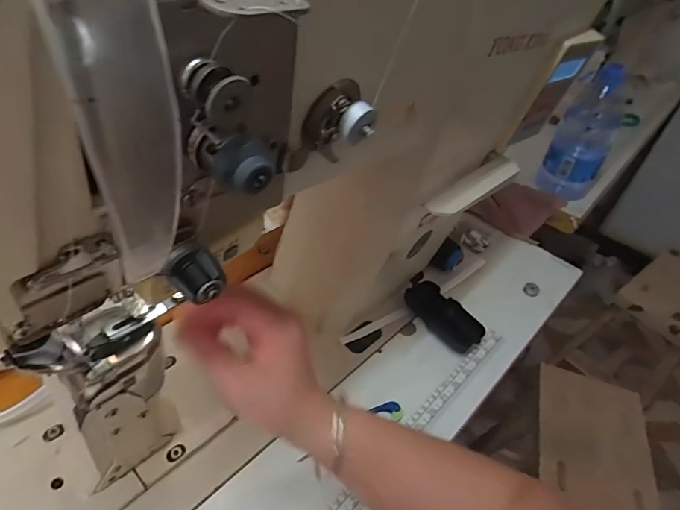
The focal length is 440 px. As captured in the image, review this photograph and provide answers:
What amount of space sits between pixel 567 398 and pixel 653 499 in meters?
0.19

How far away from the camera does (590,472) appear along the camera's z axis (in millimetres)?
745

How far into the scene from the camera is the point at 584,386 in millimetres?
823

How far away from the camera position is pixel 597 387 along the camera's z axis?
0.82 metres

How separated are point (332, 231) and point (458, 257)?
0.27 metres

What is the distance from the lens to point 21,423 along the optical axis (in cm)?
40.0

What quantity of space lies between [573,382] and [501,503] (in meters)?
0.61

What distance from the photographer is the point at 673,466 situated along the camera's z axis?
123.1cm

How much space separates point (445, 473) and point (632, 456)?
615 mm

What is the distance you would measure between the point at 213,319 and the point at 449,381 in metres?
0.32

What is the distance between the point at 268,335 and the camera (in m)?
0.30

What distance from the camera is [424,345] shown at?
0.57 m

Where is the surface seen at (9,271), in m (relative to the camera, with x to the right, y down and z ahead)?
(-0.115, 0.006, 0.155)

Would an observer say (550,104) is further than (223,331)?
Yes

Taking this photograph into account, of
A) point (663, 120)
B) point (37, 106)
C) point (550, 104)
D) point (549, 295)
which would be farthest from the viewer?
point (663, 120)

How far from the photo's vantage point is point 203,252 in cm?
19.4

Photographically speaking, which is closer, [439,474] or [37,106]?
[37,106]

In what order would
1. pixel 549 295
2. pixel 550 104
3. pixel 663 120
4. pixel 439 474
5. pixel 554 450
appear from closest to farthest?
1. pixel 439 474
2. pixel 550 104
3. pixel 549 295
4. pixel 554 450
5. pixel 663 120

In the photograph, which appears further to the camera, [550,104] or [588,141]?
[588,141]

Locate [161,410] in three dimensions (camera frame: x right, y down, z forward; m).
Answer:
(-0.168, 0.146, 0.418)

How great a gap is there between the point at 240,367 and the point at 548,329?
1.50 meters

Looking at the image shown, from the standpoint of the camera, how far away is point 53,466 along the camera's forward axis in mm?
386

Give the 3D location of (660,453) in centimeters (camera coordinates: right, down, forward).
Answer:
(90.4, 56.1, 125.4)
